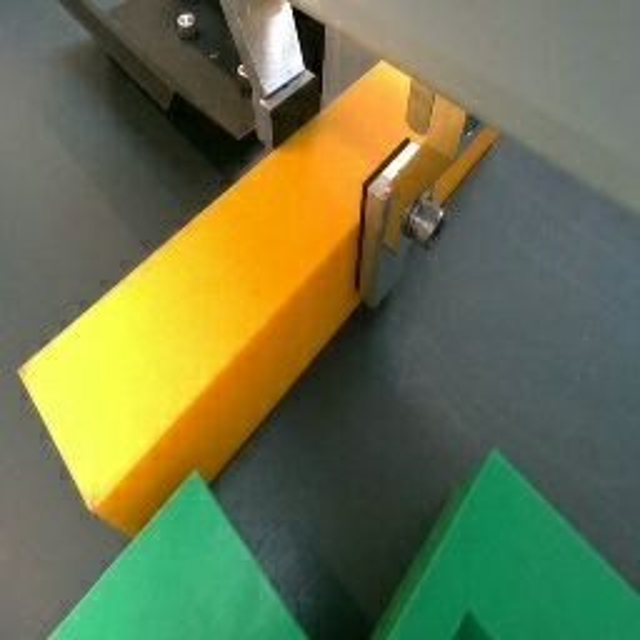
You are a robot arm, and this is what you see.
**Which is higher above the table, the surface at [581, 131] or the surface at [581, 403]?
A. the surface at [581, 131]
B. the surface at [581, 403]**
A. the surface at [581, 131]

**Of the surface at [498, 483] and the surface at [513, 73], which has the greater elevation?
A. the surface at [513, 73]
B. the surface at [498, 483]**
A. the surface at [513, 73]

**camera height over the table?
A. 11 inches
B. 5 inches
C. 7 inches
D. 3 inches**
B. 5 inches

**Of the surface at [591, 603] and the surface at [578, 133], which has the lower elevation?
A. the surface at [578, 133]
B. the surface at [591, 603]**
B. the surface at [591, 603]

